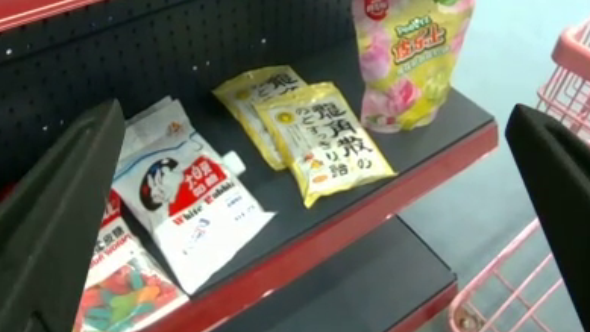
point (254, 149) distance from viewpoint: 68.5 centimetres
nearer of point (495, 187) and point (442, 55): point (442, 55)
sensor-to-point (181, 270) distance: 55.4 centimetres
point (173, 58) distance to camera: 69.0 centimetres
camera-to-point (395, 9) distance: 62.3 centimetres
